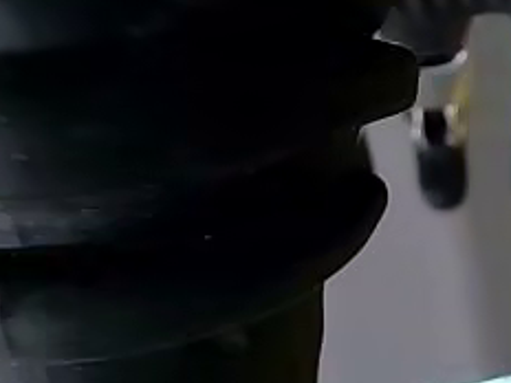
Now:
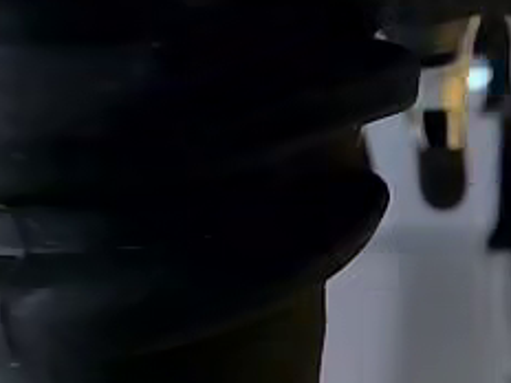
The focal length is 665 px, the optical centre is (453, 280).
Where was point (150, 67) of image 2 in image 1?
on the gripper
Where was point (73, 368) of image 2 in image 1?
on the gripper
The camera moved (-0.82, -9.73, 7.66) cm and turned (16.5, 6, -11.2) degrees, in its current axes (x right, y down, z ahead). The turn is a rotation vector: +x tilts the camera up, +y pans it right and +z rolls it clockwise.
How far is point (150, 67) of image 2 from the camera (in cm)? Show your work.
Same point in image 1: it moves with the camera, so can't triangulate
Depth: about 5.2 cm
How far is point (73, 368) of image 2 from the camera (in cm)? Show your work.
Same point in image 1: it moves with the camera, so can't triangulate
Depth: about 6.3 cm
